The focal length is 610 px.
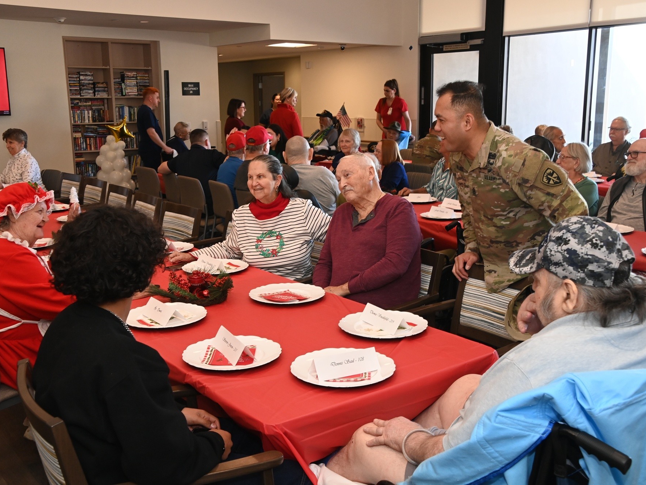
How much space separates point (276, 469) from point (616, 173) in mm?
6311

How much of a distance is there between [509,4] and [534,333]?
9.12 m

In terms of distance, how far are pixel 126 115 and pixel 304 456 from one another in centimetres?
967

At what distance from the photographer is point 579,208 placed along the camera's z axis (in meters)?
2.51

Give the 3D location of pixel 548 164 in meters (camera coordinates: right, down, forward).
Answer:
(0.95, -0.33, 2.57)

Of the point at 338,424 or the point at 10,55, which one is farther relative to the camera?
the point at 10,55

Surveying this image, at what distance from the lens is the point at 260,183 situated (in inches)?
135

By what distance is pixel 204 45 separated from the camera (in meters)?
10.9

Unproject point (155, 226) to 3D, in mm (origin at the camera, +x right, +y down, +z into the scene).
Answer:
(-467, -45, 1702)

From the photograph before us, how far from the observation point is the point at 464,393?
6.09 feet

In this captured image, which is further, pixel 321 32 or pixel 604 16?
pixel 321 32

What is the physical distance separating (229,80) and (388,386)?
1701cm

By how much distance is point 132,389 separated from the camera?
1.43 metres

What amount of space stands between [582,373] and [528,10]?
367 inches

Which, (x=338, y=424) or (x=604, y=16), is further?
(x=604, y=16)

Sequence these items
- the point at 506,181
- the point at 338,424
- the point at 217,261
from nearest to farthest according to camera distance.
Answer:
the point at 338,424, the point at 506,181, the point at 217,261

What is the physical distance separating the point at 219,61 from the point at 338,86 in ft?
17.5

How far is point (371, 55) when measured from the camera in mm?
12013

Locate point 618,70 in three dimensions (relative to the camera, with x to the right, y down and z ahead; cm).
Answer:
(417, -243, 854)

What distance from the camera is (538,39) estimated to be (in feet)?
32.1

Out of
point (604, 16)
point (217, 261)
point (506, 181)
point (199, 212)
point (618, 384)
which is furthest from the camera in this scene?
point (604, 16)

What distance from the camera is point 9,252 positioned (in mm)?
2481

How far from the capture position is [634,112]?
322 inches
